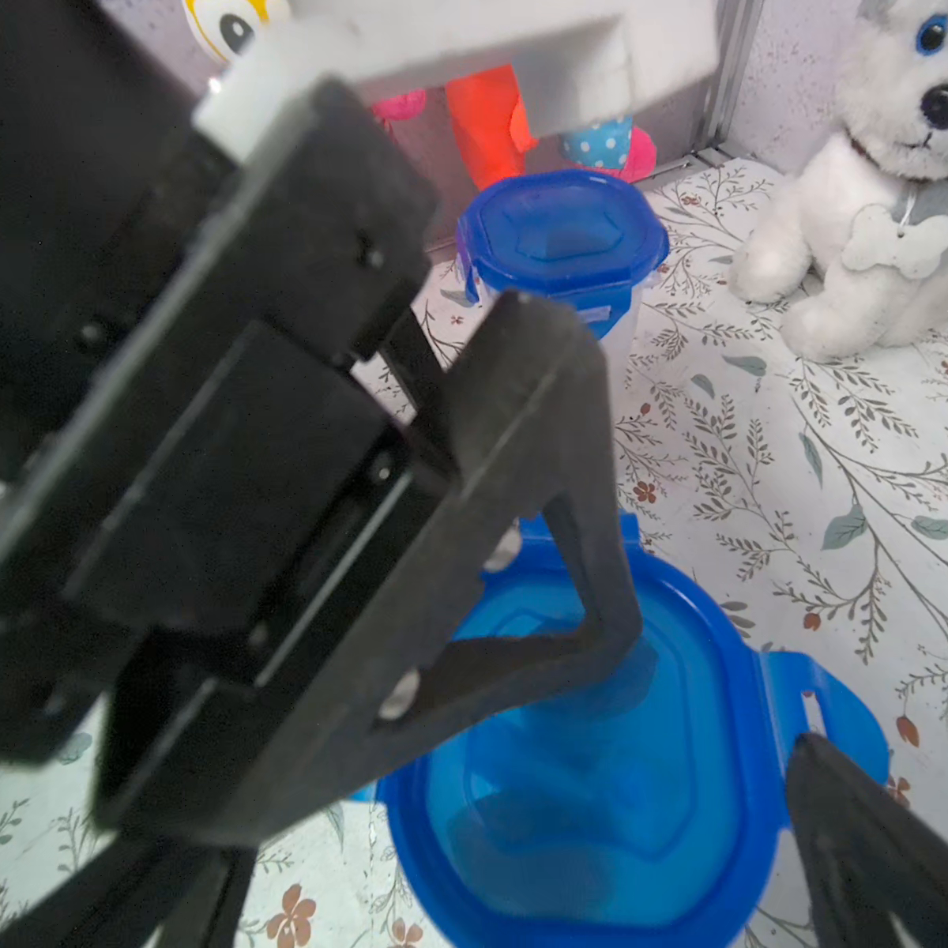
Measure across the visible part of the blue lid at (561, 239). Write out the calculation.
True size ≈ 8.8 cm
Opposite edges: (458, 224), (666, 255)
Size in the image = √((666 - 458)² + (255 - 224)²) = 210 px
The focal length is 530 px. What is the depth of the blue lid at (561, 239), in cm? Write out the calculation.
Depth = focal length · true size / size in the image = 530 · 8.8 / 210 = 22.2 cm
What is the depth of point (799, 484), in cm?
32.5
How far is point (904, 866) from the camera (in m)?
0.068
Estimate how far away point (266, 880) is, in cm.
22.0
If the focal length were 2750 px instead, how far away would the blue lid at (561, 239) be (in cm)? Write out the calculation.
Depth = focal length · true size / size in the image = 2750 · 8.8 / 210 = 115.2 cm
